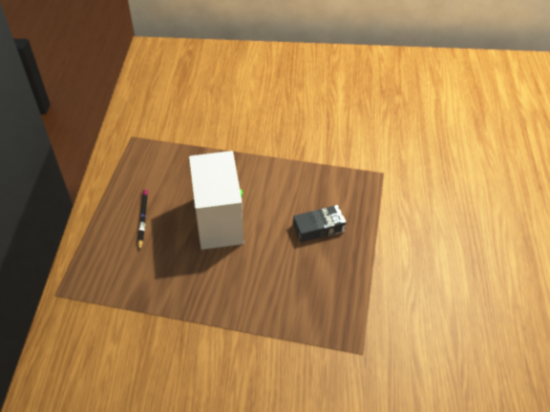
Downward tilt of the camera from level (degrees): 51
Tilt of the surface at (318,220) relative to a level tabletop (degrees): 0
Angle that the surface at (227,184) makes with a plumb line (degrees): 90
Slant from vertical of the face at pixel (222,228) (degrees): 0
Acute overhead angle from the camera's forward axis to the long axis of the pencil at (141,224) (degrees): 4
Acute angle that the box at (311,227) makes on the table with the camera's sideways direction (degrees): 18
